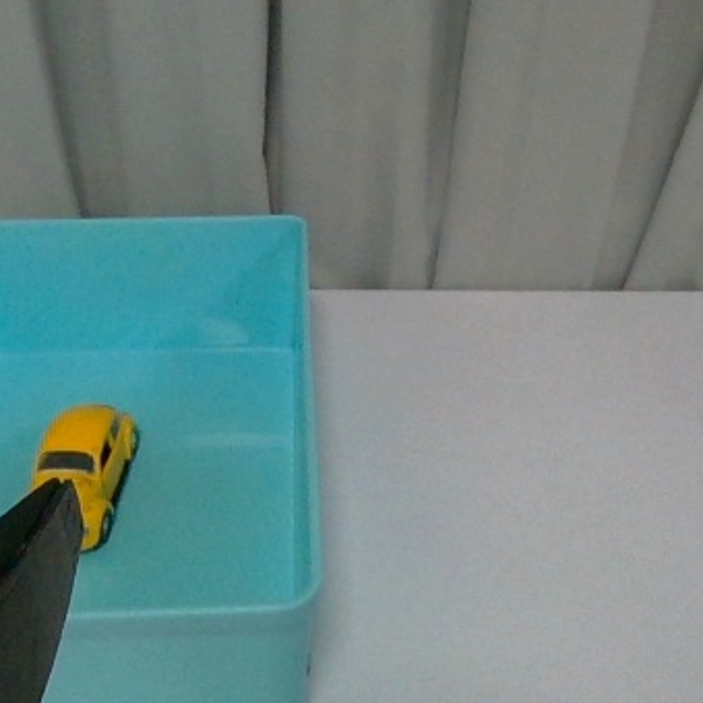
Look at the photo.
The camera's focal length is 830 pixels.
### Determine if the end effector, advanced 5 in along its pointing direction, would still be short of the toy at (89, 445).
Yes

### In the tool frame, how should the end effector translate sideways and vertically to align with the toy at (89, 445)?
126 mm left; 194 mm down

